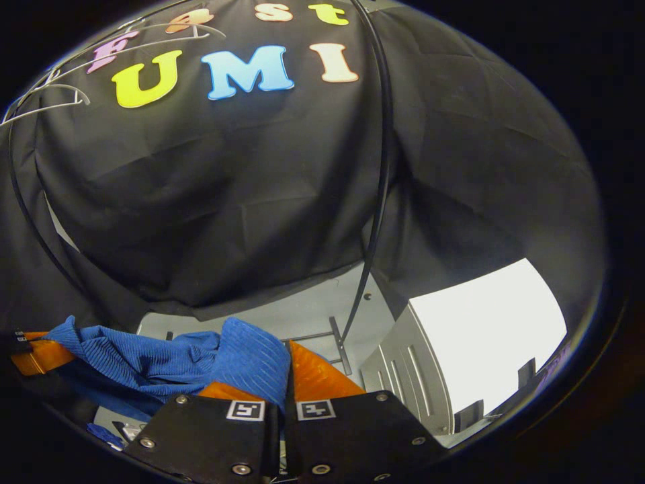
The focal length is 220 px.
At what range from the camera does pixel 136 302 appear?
0.707 meters

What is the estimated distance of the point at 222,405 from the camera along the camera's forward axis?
2.23 inches

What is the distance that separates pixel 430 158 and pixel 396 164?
7.95 inches

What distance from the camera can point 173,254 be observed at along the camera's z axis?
0.717 m

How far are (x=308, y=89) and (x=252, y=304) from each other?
1.152m

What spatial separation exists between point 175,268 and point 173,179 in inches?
17.23

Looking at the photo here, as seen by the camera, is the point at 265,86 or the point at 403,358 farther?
the point at 265,86

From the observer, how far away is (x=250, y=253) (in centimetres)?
85.6

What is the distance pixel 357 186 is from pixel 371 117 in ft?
1.222

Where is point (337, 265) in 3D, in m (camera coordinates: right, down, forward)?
(0.083, 0.143, 1.146)

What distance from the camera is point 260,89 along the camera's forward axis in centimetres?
57.6

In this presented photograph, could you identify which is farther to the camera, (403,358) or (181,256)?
(181,256)

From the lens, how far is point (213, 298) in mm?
927

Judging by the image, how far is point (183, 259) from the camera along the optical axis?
75.2 cm

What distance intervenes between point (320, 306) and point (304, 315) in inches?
3.93

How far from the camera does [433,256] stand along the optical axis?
888mm

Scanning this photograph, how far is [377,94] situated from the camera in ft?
2.429

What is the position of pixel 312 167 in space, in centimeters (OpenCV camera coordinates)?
(-3.1, -33.4, 80.4)

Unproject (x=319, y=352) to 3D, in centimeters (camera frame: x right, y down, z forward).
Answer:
(0.8, 55.4, 84.6)

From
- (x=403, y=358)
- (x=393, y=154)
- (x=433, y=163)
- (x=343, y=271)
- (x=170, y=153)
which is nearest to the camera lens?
(x=403, y=358)

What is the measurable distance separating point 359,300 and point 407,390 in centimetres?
33.1

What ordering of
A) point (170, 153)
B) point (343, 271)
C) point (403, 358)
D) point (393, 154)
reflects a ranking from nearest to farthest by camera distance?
point (403, 358)
point (170, 153)
point (393, 154)
point (343, 271)

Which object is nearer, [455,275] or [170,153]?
[170,153]
